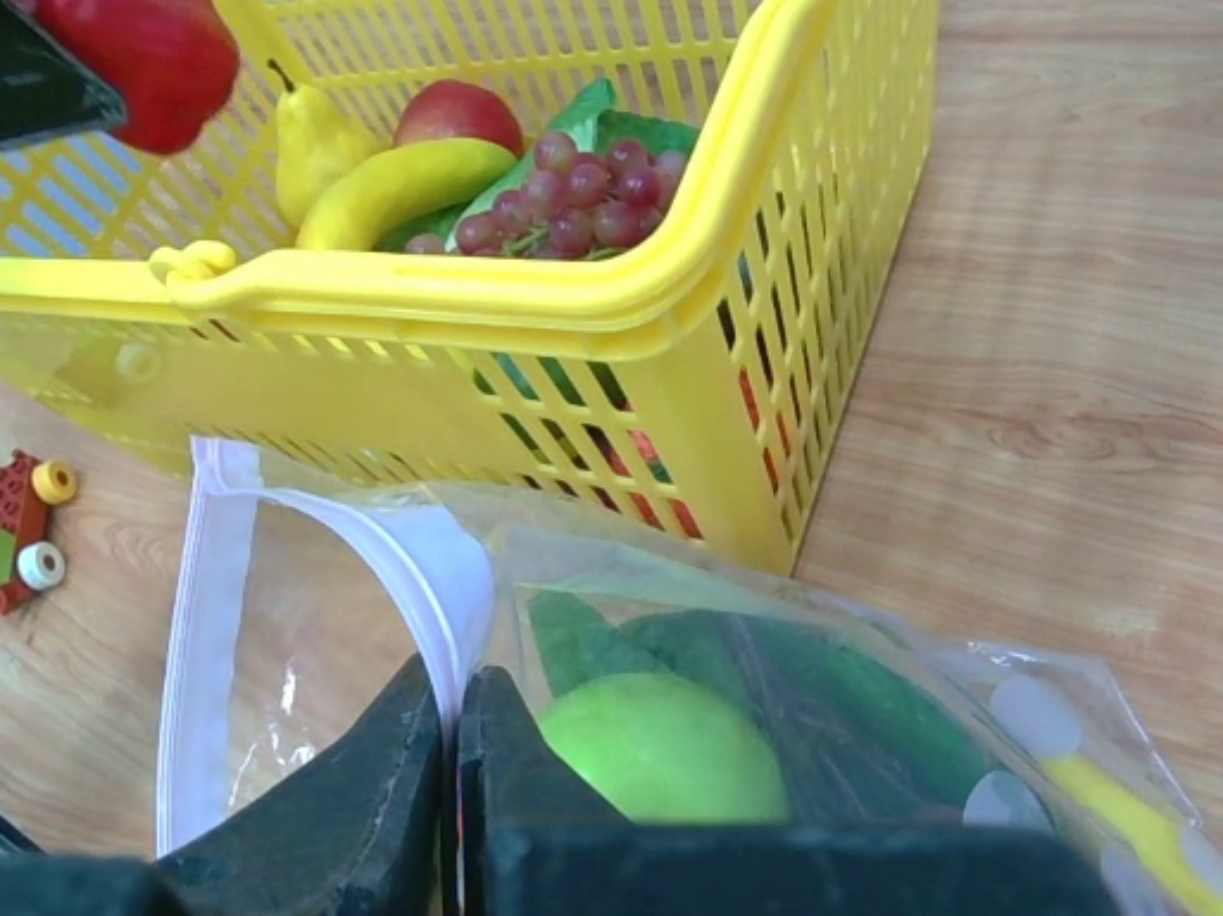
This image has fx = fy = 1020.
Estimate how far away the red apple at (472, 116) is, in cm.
56.1
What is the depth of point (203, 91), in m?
0.463
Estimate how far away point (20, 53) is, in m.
0.401
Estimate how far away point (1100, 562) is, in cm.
38.0
